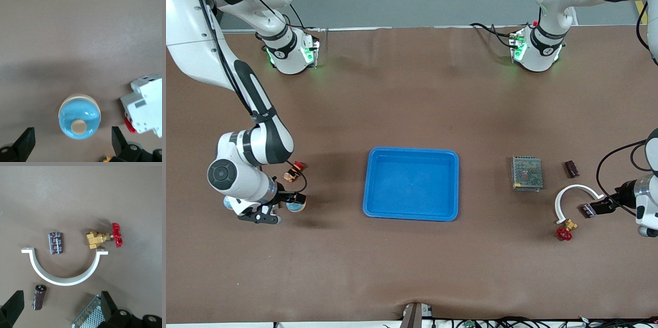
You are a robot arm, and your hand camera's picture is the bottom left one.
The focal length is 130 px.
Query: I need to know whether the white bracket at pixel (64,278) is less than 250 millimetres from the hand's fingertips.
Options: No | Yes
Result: Yes
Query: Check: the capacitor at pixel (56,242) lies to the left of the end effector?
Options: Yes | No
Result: Yes
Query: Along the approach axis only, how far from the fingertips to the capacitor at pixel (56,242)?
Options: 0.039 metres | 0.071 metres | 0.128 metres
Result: 0.128 metres
